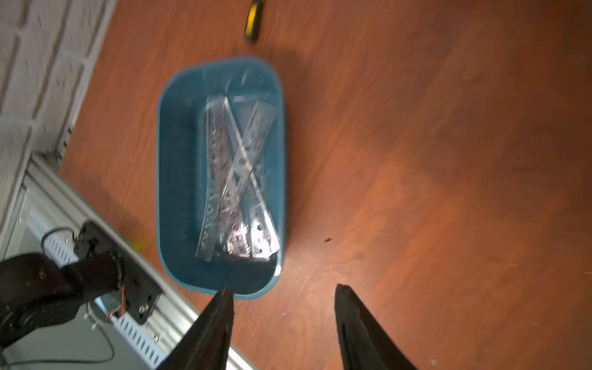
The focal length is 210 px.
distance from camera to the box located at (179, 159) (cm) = 28.5
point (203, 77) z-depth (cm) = 25.2
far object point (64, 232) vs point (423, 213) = point (64, 232)
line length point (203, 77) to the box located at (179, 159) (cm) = 10.7
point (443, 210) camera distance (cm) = 22.4
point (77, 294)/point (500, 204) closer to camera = point (500, 204)
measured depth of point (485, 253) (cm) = 21.4
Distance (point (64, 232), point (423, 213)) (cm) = 60.6
